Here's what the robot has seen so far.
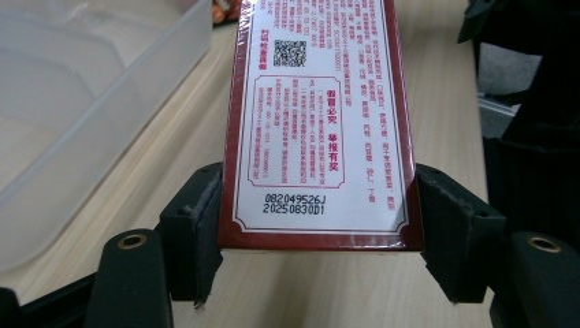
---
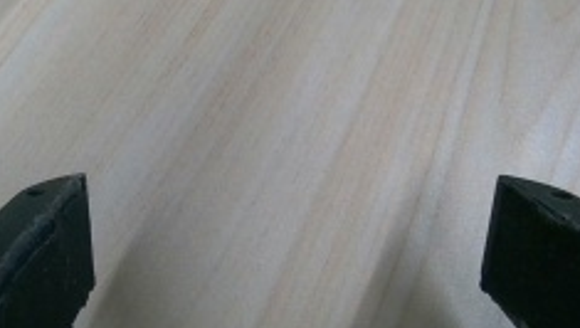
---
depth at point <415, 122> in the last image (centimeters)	13
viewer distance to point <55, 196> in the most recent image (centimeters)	8
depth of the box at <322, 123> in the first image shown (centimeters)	8
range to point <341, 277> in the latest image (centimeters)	12
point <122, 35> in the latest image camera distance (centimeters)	13
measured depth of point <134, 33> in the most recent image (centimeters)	13
